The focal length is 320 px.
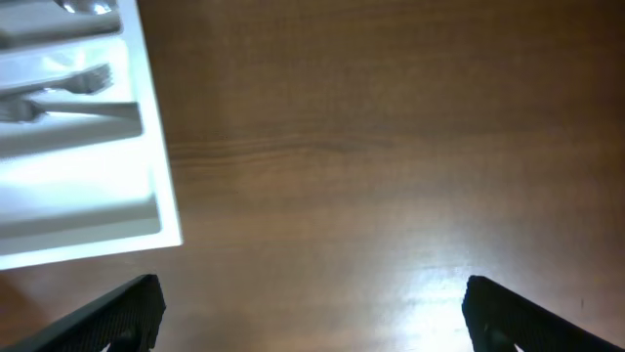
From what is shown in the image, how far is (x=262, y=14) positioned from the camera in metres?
0.354

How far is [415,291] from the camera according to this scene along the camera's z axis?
1.286ft

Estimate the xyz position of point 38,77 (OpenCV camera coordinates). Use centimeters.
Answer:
(-31.0, -11.1, 35.9)

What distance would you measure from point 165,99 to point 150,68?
0.037m

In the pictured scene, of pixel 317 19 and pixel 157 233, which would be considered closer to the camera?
pixel 157 233

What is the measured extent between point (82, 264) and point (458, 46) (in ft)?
1.702

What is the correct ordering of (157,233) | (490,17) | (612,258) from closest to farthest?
(157,233), (490,17), (612,258)

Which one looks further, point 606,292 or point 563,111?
point 606,292

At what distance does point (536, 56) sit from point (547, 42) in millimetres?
19

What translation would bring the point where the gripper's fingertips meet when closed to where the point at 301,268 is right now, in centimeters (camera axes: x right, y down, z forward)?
(-1.0, 8.0, 29.3)

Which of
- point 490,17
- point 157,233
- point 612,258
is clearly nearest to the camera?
point 157,233

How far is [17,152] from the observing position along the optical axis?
369 millimetres

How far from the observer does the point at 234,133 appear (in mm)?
369

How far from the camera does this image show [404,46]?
14.07 inches

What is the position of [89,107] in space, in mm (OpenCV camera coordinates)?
(-255, -78, 364)

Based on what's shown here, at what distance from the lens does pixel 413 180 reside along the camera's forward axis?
14.78 inches

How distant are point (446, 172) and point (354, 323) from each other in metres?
0.218

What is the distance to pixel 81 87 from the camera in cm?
36.1

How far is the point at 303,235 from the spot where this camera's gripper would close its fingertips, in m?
0.291

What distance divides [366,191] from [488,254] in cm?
17.2

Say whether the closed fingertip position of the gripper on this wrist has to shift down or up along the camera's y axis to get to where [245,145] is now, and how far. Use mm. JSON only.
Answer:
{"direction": "up", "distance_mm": 69}

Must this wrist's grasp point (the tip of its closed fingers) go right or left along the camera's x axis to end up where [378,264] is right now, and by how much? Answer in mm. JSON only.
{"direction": "right", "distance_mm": 84}

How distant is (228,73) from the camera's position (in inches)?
14.23

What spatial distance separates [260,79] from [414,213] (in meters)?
0.240

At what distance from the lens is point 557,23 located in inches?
13.97

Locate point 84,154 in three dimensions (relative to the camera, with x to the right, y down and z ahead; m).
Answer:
(-0.263, -0.023, 0.366)
